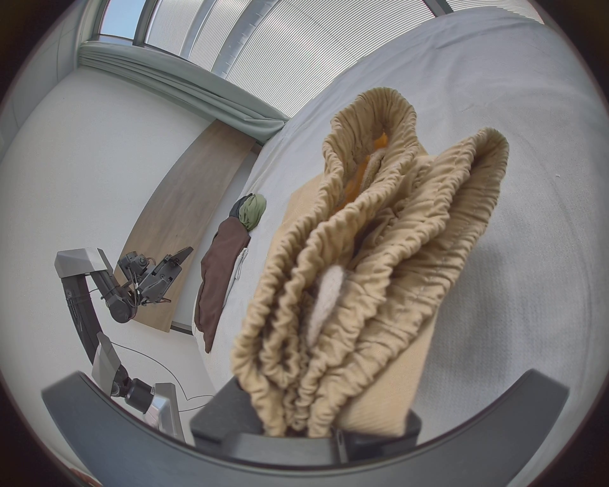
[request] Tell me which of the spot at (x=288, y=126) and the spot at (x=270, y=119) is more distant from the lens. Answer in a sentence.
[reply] Between the spot at (x=288, y=126) and the spot at (x=270, y=119), the greater distance from the camera belongs to the spot at (x=270, y=119).
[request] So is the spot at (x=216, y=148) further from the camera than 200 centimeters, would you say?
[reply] No.
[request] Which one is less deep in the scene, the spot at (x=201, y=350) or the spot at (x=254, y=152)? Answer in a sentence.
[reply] Of the spot at (x=254, y=152) and the spot at (x=201, y=350), the one nearer the lens is the spot at (x=201, y=350).
